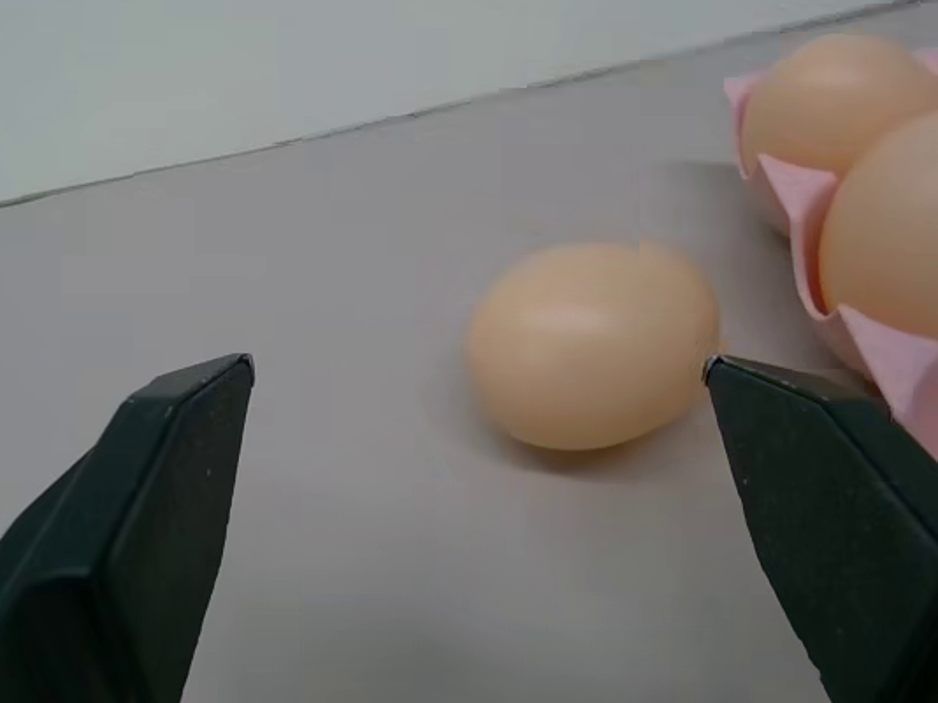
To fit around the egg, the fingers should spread 4.3 cm.
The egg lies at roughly 11.1 cm from the camera.
